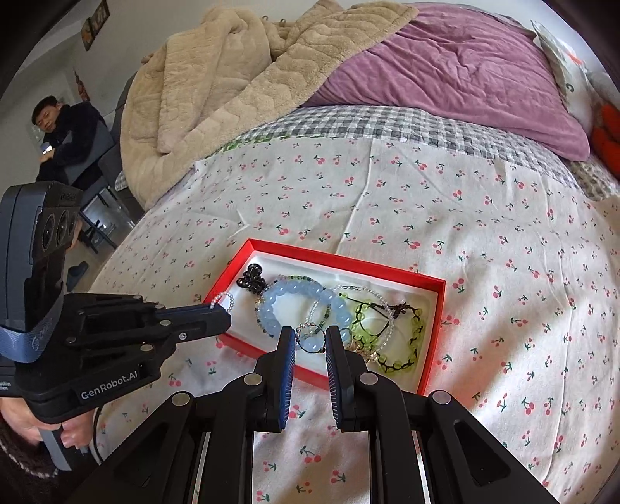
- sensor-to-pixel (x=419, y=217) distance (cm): 25
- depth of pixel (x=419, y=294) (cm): 17
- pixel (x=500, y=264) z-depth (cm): 20
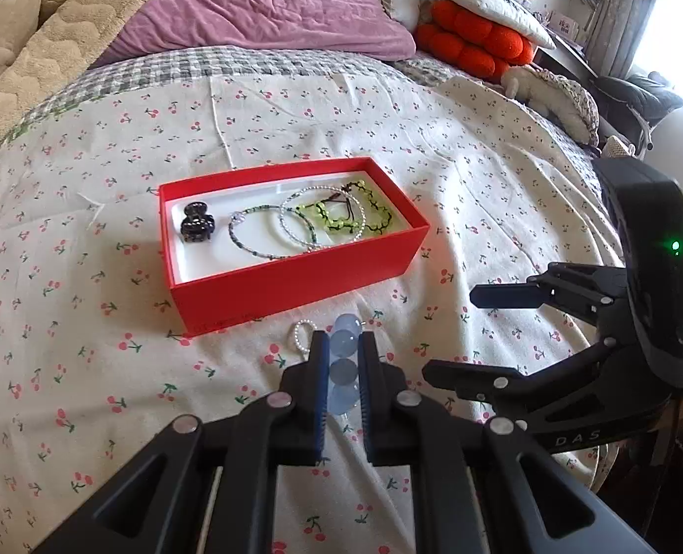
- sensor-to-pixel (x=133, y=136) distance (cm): 27
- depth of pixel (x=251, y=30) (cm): 45
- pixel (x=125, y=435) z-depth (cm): 13
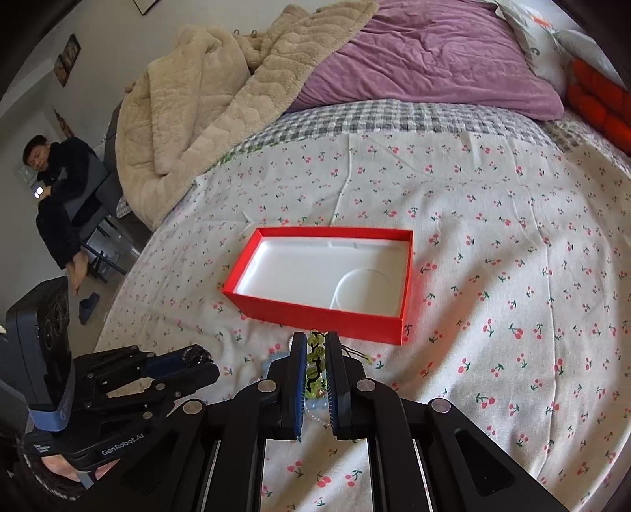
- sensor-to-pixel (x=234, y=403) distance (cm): 6
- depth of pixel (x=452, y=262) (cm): 23
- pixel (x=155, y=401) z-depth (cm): 11
